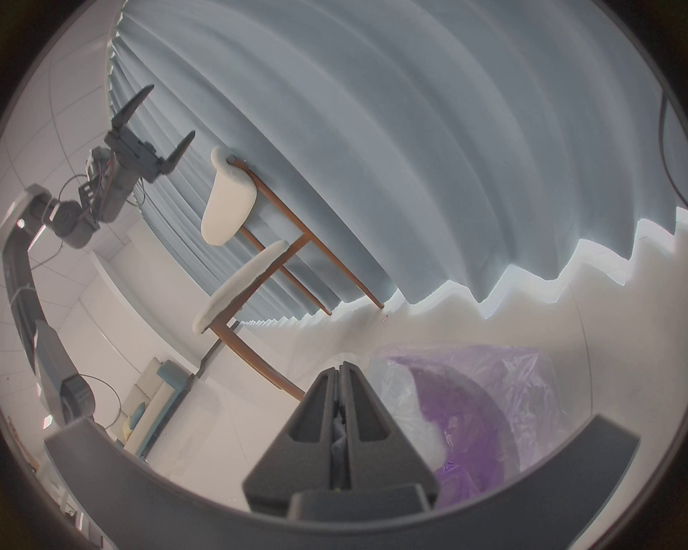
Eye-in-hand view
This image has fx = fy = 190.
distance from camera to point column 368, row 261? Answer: I'd say 60.5 centimetres.
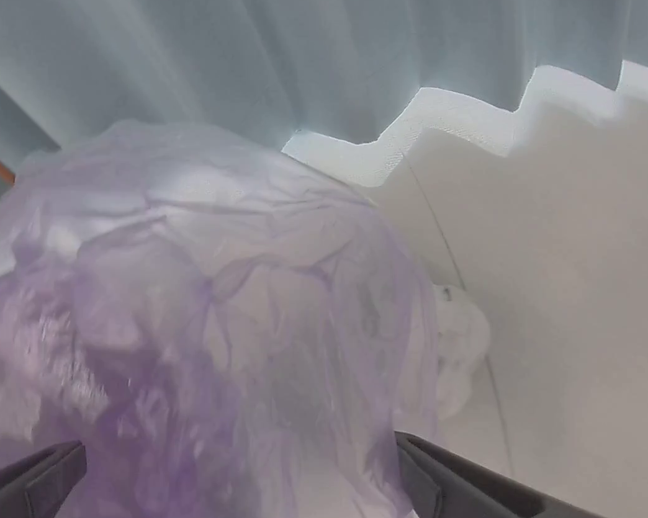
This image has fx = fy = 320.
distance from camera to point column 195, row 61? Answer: I'd say 30.4 centimetres.
